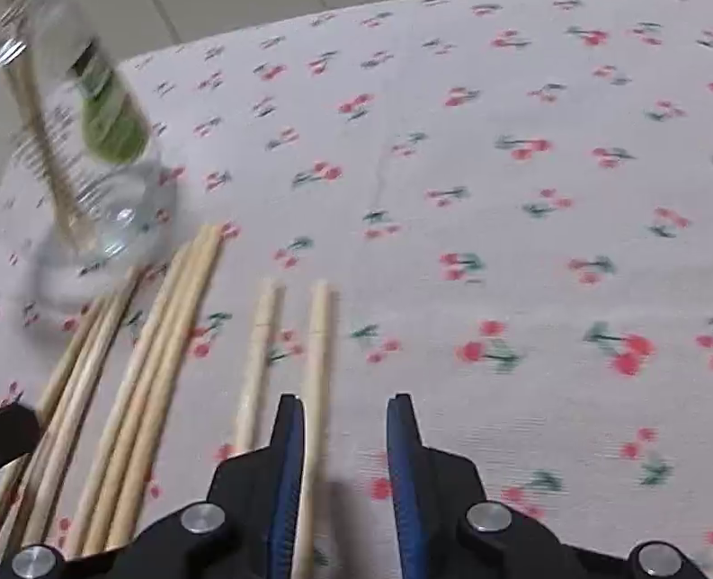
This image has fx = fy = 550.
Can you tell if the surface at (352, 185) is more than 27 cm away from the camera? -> Nope
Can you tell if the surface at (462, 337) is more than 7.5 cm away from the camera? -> Yep
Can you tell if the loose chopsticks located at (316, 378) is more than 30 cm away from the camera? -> Nope
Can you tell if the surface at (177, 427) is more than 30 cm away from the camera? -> Nope
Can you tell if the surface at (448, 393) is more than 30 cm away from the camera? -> Nope
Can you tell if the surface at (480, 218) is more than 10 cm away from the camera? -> Yep
